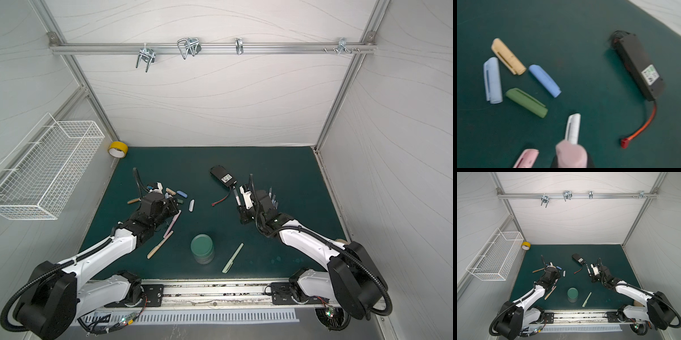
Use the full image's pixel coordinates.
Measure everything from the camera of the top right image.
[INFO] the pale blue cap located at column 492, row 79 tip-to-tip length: 0.058 m.
